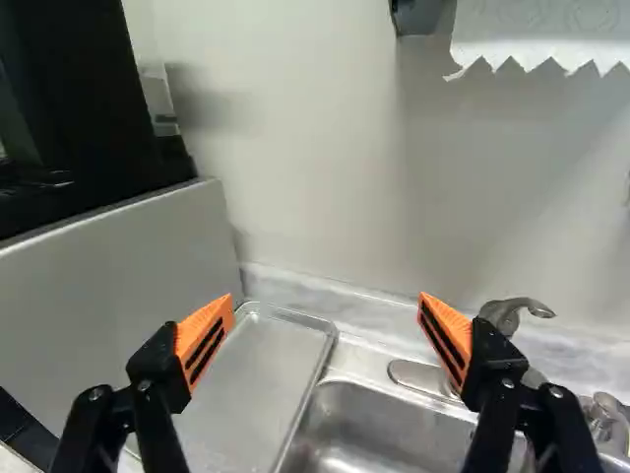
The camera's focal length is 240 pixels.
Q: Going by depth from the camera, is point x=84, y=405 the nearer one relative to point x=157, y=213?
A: Yes.
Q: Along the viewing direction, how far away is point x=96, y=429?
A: Point x=96, y=429 appears at a camera distance of 3.4 in.
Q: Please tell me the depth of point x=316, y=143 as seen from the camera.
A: From the viewpoint of this photo, point x=316, y=143 is 15.3 in away.
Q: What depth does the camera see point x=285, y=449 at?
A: The depth at point x=285, y=449 is 12.2 in.
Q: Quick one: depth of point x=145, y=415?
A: Point x=145, y=415 is at a depth of 3.5 in.
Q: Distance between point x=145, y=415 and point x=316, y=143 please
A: Between point x=145, y=415 and point x=316, y=143, the distance is 15.2 in.
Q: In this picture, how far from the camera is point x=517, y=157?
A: In this image, the depth of point x=517, y=157 is roughly 12.1 in.
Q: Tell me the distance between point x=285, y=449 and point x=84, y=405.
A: Straight-line distance, point x=285, y=449 to point x=84, y=405: 11.9 in.
